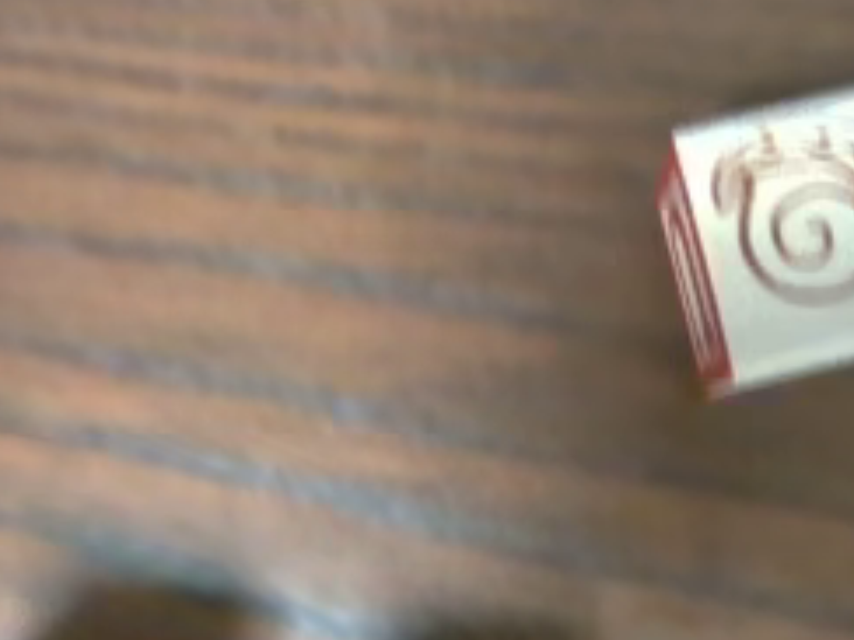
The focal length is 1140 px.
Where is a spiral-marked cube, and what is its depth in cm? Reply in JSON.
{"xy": [820, 236], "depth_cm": 13.2}
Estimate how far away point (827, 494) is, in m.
0.160
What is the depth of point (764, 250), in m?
0.132
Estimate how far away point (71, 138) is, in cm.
16.7
